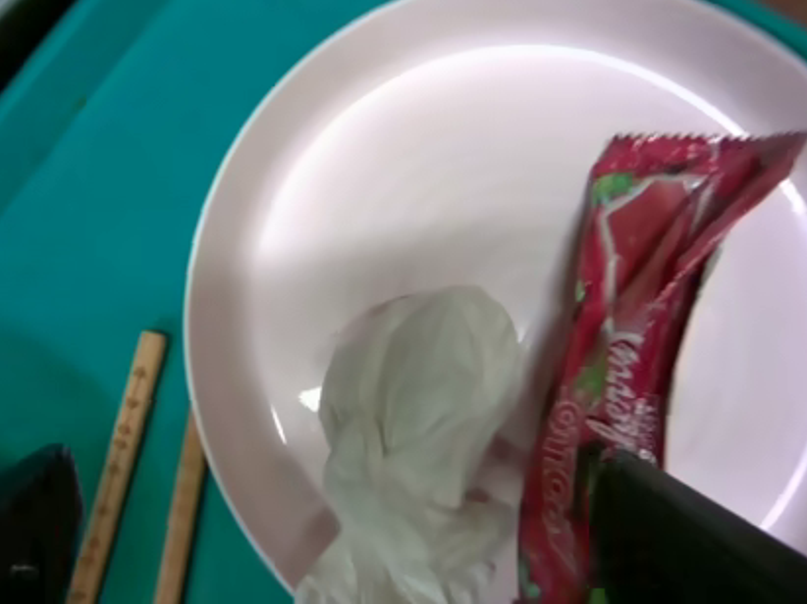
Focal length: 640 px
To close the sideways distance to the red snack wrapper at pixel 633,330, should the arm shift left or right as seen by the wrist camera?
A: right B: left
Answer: A
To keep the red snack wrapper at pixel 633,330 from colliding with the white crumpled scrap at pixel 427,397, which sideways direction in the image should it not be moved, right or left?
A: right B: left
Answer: B
